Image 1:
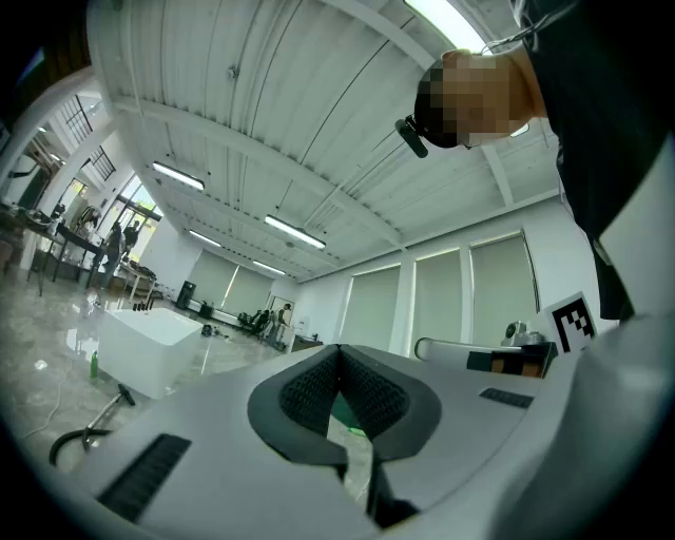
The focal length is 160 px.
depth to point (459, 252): 2.0 m
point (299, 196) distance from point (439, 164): 2.0 m
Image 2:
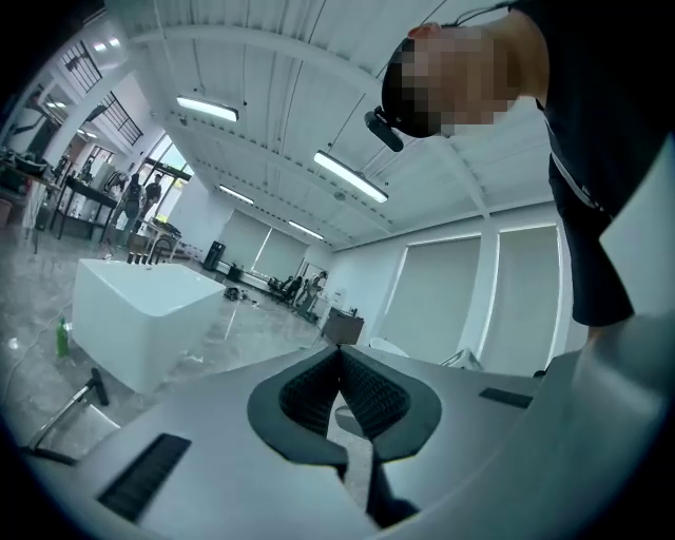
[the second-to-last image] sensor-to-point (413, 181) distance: 1.7 m
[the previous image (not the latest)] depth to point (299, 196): 2.4 m
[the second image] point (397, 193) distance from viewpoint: 2.4 m
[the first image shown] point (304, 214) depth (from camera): 2.8 m
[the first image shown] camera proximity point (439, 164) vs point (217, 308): Point (439, 164)
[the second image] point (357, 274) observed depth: 4.3 m
